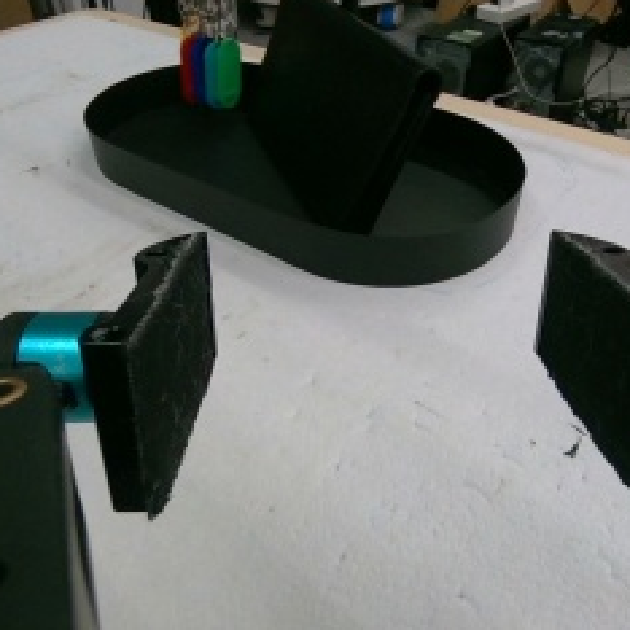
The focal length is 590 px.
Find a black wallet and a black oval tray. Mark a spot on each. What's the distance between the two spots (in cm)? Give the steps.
Black wallet: at (348, 90), depth: about 31.3 cm
Black oval tray: at (179, 152), depth: about 40.1 cm
Gap in the image plane: about 11.4 cm
Depth gap = 40.1 - 31.3 = 8.8 cm
Straight-line distance = sqrt(gap in the image plane^2 + depth gap^2) = sqrt(11.4^2 + 8.8^2) = 14.4 cm
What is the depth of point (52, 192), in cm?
36.1
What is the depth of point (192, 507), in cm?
19.8
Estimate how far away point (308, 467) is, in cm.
21.0
